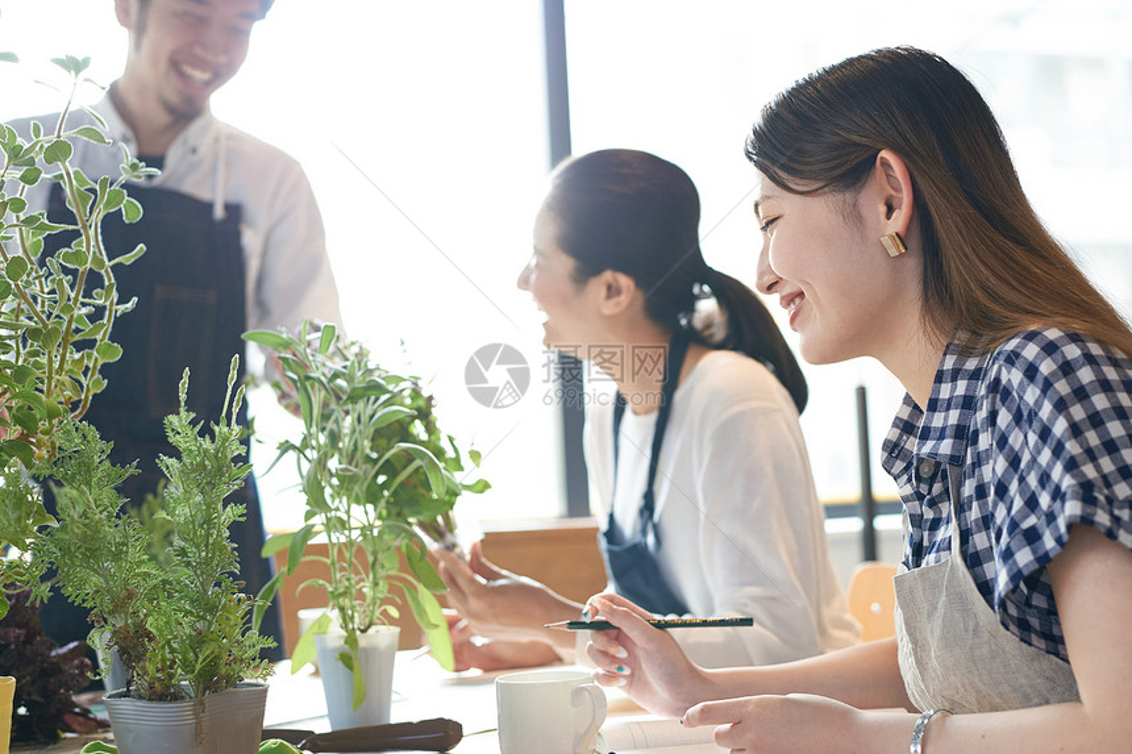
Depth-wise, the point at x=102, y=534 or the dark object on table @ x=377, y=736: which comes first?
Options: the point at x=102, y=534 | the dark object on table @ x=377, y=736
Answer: the point at x=102, y=534
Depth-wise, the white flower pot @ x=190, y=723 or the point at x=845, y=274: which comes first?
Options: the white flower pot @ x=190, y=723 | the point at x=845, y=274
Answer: the white flower pot @ x=190, y=723
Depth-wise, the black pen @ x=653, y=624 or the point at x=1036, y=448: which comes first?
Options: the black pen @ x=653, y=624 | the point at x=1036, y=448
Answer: the point at x=1036, y=448
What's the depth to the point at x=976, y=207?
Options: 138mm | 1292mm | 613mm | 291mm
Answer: 1292mm
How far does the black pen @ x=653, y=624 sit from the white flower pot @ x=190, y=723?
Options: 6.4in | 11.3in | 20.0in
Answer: 20.0in
